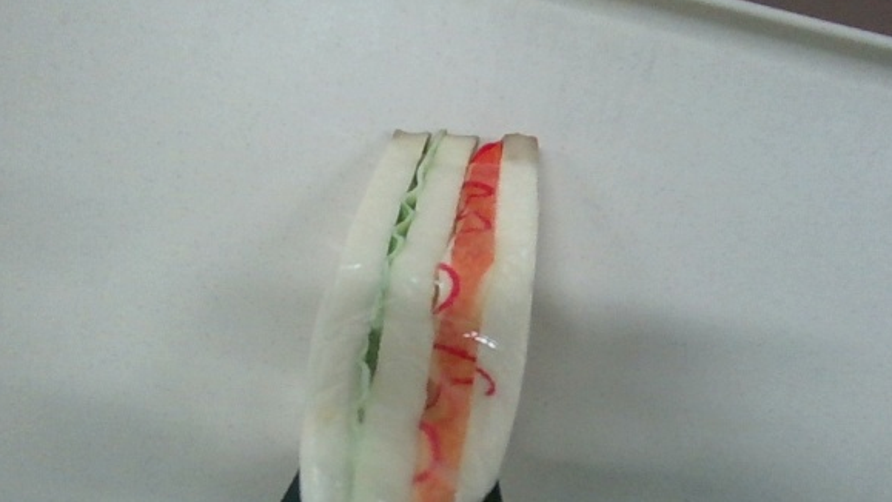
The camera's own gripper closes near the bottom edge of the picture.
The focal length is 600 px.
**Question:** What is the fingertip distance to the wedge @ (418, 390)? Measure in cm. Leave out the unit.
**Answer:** 5.0

